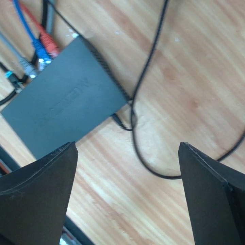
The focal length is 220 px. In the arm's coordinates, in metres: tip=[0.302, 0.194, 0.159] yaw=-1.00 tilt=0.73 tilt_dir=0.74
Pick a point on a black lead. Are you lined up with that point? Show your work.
Black lead: at (119, 121)
Going straight down, the gripper lands at: (145, 116)
Gap right in the picture ~ -0.033 m
Gap up in the picture ~ -0.005 m
Picture right, in the arm's axes = (cos(yaw), sin(yaw)) = (cos(-1.00), sin(-1.00)) = (0.540, -0.841)
Picture up, in the arm's axes = (-sin(yaw), cos(yaw)) = (0.841, 0.540)
Move = gap right * picture right + gap up * picture up = -0.033 * (0.540, -0.841) + (-0.005) * (0.841, 0.540) = (-0.022, 0.025) m
New position = tip + move = (0.302, 0.194) + (-0.022, 0.025) = (0.280, 0.219) m
Length of the move = sqrt((-0.022)**2 + 0.025**2) = 0.033 m
Lined up (within 0.02 m)? 0.033 >= 0.02, so no
